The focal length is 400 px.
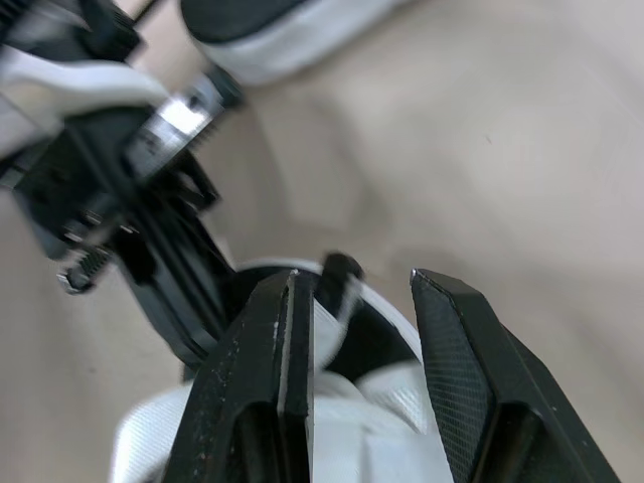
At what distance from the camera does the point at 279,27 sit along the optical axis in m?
0.155

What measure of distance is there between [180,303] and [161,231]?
25 mm

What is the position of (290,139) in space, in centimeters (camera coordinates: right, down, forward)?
(-1.4, -4.4, 16.6)

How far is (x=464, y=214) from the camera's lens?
13.4 cm

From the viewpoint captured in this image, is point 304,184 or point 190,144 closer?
point 190,144

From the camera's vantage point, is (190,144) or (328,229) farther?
(328,229)

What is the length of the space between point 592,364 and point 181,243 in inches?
5.15

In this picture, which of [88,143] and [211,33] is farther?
[211,33]

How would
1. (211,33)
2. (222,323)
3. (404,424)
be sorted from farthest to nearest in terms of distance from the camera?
(211,33) > (222,323) > (404,424)

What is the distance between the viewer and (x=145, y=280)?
0.130 m

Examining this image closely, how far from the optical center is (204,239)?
0.459 ft

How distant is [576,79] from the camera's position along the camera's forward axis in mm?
128

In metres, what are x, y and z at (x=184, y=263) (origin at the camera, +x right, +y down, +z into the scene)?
(-0.045, 0.006, 0.129)

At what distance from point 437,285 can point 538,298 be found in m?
0.057

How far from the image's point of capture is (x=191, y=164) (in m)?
0.155

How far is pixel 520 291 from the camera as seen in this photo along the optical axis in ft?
0.404

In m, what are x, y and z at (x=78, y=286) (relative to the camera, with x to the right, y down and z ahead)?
(-0.103, 0.018, 0.165)

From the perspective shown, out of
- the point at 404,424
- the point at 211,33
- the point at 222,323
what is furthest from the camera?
the point at 211,33

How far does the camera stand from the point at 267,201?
0.539 ft

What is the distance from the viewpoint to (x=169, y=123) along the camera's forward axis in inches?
4.63

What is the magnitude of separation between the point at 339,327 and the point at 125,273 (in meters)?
0.074

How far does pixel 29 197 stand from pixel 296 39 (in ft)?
0.372
